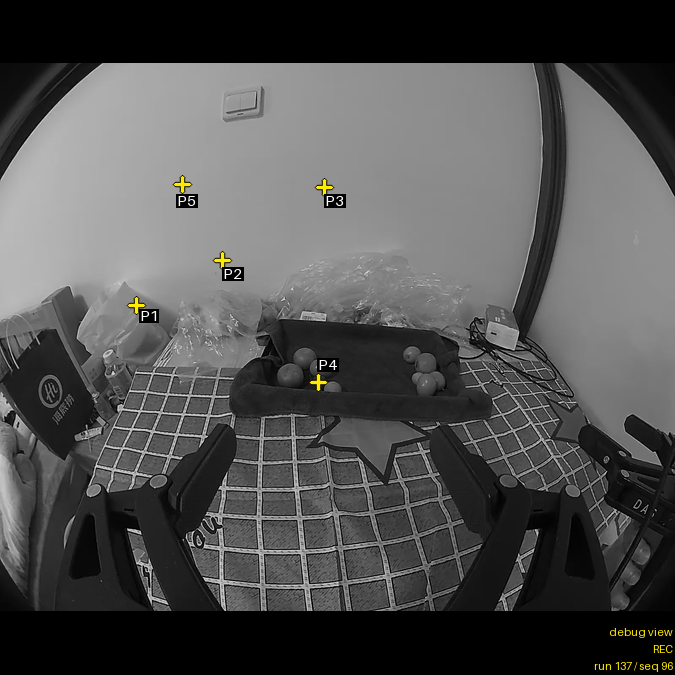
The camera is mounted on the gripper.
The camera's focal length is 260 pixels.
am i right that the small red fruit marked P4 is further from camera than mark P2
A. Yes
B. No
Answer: B
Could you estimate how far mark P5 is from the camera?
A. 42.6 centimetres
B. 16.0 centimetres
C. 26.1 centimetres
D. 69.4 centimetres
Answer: A
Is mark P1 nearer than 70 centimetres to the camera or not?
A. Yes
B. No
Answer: A
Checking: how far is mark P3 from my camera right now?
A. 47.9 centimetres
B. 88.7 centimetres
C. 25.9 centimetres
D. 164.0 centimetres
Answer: A
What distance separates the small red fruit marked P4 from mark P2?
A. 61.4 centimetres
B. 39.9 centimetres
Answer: B
